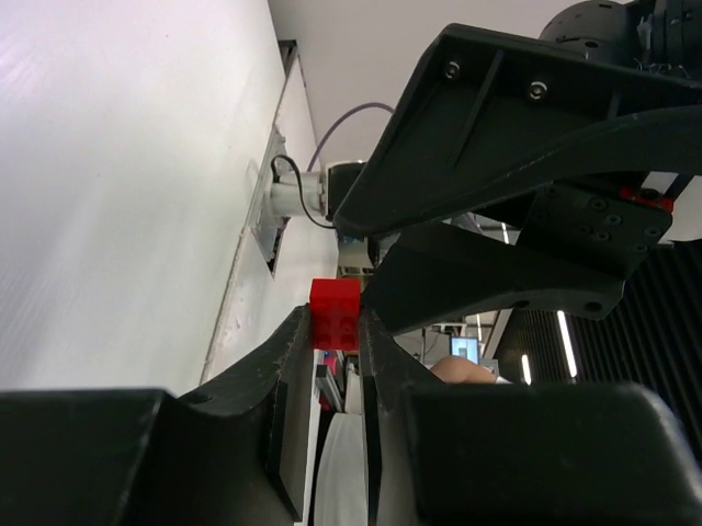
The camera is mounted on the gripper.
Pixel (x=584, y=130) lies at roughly 12 centimetres from the camera.
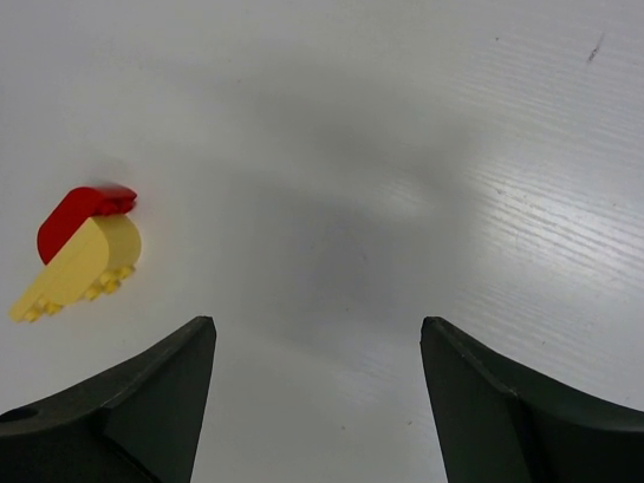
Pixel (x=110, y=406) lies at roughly 8 centimetres from the camera.
